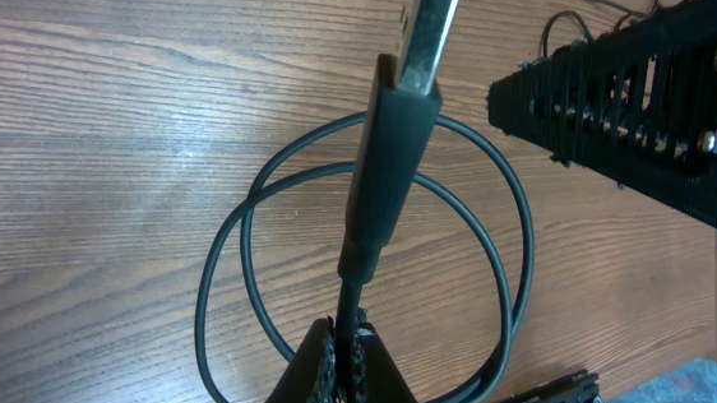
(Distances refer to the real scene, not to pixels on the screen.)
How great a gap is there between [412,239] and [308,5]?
240 mm

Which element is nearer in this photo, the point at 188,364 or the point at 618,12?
the point at 188,364

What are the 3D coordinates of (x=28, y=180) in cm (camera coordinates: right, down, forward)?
(-21.4, -1.4, 26.1)

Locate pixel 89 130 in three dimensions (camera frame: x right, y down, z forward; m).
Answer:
(-0.185, -0.049, 0.277)

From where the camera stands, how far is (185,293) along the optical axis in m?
0.313

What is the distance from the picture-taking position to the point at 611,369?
0.606m

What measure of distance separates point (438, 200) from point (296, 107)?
0.178m

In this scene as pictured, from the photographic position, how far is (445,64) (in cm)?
43.6

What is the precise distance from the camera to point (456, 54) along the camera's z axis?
44.3 cm

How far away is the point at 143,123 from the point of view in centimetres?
29.4

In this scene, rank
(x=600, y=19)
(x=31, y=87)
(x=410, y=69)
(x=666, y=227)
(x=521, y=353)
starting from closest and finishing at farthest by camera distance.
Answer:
1. (x=410, y=69)
2. (x=31, y=87)
3. (x=521, y=353)
4. (x=600, y=19)
5. (x=666, y=227)

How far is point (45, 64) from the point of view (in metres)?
0.263

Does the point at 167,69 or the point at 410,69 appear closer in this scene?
the point at 410,69

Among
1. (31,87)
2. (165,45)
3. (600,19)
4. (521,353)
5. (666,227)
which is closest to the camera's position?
(31,87)

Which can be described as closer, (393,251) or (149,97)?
(149,97)

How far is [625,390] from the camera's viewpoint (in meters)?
0.627

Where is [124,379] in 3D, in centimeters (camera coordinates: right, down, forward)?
(-16.8, 12.8, 29.3)

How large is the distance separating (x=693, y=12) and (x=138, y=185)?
0.310 metres

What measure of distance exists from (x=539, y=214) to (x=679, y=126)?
427 millimetres

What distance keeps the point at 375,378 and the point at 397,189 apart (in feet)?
0.110

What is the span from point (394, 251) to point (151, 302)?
8.62 inches

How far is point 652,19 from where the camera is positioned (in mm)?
112

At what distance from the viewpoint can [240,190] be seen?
1.087 feet
